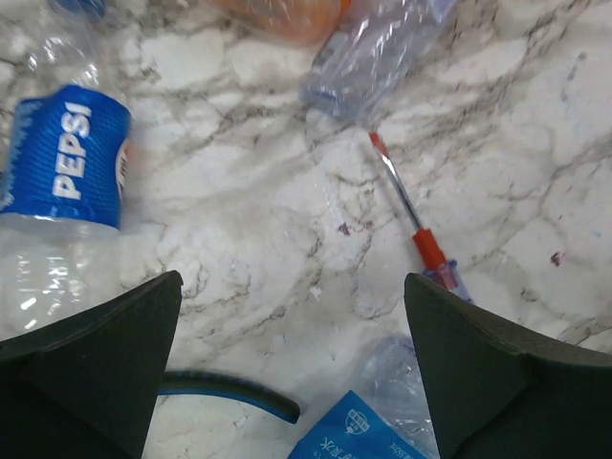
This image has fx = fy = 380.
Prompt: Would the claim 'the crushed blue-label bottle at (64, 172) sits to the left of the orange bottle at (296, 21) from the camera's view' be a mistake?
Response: no

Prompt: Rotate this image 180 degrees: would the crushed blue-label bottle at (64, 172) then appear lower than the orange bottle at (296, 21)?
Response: no

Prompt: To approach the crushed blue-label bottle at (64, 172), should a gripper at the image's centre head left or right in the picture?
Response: left

